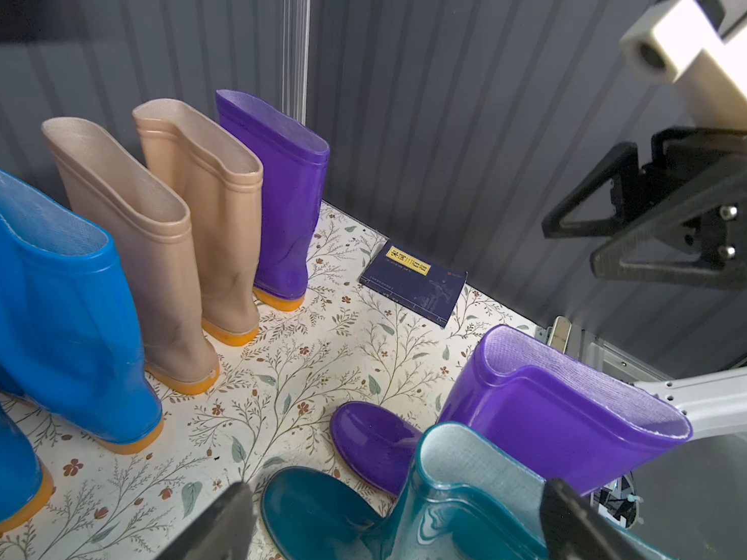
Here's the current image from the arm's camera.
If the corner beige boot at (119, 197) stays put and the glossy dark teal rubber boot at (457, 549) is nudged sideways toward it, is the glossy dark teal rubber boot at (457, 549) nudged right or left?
left
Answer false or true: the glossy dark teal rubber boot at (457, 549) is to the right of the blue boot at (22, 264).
true
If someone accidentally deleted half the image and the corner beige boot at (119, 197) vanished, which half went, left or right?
left
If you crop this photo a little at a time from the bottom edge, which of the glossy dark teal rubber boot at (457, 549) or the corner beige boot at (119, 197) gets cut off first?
the glossy dark teal rubber boot
